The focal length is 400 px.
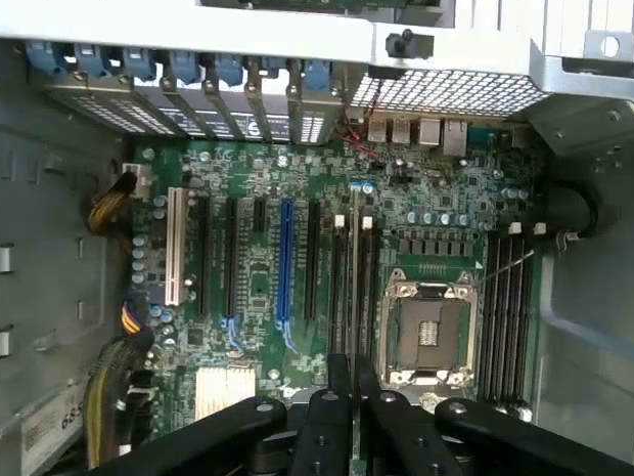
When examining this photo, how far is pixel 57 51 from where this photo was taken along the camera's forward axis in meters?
0.18

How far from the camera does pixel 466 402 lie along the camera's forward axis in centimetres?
10.2

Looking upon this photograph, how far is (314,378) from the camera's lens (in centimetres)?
31.7

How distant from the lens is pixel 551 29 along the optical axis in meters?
0.34

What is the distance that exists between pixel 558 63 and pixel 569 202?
0.491ft

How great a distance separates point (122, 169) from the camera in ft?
0.98

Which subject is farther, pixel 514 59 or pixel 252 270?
pixel 252 270

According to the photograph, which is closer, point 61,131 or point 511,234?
point 61,131

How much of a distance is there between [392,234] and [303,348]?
0.372 feet

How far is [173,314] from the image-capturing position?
308mm

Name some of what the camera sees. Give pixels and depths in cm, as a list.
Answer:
- processor socket (432, 336): 32.0 cm
- motherboard (259, 300): 31.2 cm

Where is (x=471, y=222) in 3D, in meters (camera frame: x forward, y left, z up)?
(0.320, -0.124, 0.012)

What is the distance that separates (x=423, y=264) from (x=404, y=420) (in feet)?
0.77

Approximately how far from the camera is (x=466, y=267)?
1.053 feet

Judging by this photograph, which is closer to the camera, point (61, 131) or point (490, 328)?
point (61, 131)

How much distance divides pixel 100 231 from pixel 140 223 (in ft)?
0.18

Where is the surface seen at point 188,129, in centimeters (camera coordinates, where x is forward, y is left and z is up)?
(27.7, 8.8, 7.4)

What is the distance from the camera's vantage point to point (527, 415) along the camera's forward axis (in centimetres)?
31.1
